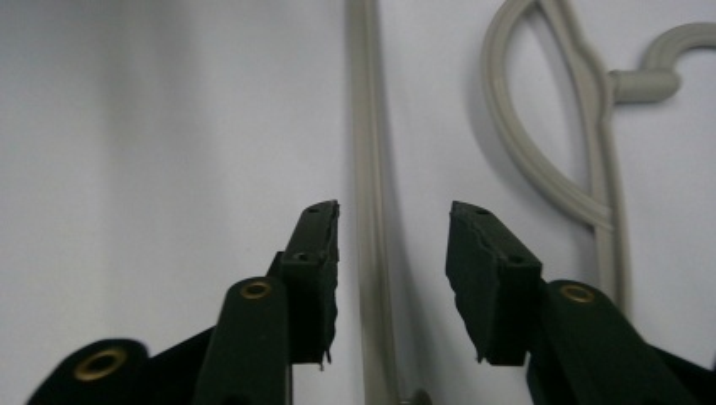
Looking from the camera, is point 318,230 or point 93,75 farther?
point 93,75

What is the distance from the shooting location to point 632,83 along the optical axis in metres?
0.170

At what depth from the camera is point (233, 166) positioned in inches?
6.67

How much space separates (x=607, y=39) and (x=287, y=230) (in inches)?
7.38

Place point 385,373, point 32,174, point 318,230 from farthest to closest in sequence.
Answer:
point 32,174, point 385,373, point 318,230

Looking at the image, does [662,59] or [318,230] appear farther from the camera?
[662,59]

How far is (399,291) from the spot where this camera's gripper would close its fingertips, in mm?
49

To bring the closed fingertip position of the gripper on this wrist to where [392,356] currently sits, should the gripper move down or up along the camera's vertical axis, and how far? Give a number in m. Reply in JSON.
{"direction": "down", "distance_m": 0.053}

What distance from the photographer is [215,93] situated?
0.607 ft

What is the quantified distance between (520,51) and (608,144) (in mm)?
65

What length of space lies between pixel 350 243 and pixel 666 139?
15.3cm

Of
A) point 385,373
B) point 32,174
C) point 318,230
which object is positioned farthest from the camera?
point 32,174

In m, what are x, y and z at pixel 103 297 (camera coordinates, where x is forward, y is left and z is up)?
(0.149, 0.104, -0.039)

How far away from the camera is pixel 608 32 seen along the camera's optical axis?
0.189 meters

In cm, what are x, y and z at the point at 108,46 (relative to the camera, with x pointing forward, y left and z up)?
(20.0, 13.7, 8.6)

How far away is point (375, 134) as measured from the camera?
17.2 centimetres

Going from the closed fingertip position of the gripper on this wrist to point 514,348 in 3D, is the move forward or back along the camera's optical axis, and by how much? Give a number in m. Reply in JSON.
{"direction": "back", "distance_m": 0.042}

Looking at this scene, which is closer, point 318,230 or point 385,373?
point 318,230

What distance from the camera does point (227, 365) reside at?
0.053 meters

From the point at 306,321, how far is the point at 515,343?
0.041 meters

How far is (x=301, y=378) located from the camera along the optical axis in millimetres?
139

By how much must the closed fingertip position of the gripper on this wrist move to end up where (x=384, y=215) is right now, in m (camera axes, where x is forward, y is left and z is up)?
(0.049, -0.003, 0.001)

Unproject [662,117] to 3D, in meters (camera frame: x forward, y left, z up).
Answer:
(0.172, -0.144, 0.040)

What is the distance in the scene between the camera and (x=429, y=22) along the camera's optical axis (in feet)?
0.639

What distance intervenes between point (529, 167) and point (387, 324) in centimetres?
9.1

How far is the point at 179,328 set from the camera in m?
0.142

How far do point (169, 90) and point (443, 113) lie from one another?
13.9cm
